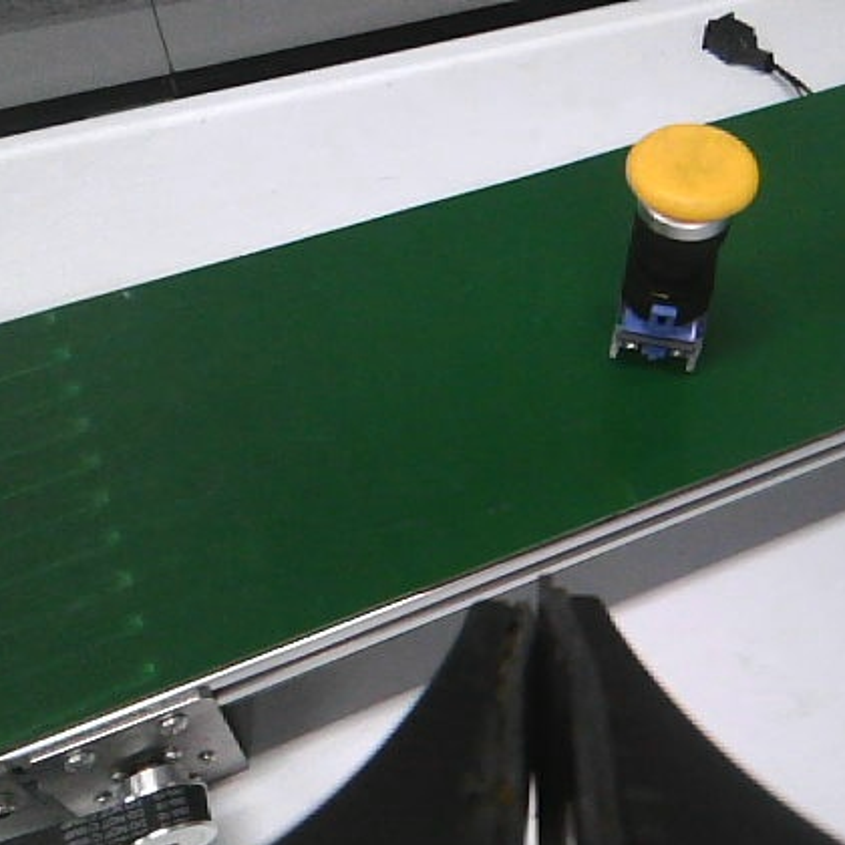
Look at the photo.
Checking: how far is the yellow-capped button from my camera right now? Use millimetres. Number only.
269
Planning a pinch grasp on the yellow-capped button: how wide is it? Use millimetres. Number only.
36
